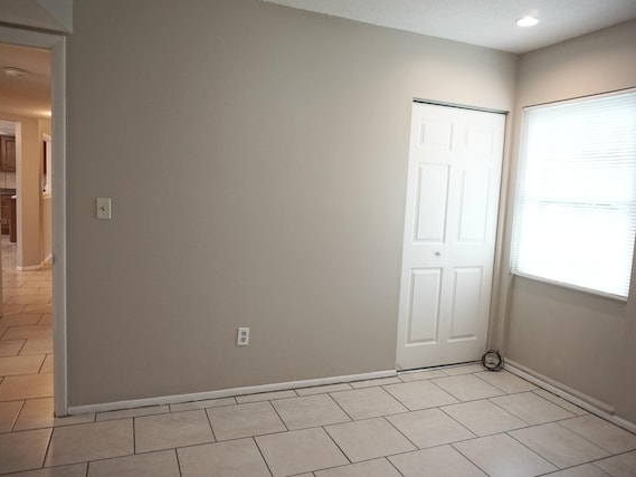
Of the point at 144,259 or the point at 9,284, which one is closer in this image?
the point at 144,259

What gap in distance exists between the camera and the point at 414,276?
3665 millimetres

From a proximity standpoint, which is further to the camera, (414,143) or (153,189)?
(414,143)

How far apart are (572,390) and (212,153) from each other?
116 inches

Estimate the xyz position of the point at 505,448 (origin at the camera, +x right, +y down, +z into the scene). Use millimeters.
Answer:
(1056, 1182, 2650)

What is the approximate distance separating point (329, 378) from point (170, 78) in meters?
2.24

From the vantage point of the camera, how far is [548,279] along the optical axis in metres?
3.50

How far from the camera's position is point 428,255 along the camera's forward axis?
3.69 m

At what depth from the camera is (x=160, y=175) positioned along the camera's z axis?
286 cm

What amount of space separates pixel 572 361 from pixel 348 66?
258cm

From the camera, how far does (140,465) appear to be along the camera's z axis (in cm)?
235

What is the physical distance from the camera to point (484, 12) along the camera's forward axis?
2.90 metres

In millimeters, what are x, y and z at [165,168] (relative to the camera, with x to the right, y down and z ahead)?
(-906, -420, 2870)

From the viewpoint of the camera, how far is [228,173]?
3.00m

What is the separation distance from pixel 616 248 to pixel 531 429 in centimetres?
128

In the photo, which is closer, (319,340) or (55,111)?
(55,111)

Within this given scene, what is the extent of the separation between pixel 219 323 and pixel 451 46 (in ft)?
8.50

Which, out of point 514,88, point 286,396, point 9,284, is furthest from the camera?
point 9,284

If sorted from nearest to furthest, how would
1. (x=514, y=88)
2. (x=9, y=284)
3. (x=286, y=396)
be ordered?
1. (x=286, y=396)
2. (x=514, y=88)
3. (x=9, y=284)

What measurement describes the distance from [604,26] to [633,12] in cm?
25

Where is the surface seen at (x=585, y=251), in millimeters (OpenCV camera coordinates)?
(1846, 93, 3240)

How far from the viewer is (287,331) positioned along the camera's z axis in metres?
3.27

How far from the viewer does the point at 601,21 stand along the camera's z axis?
9.69 feet
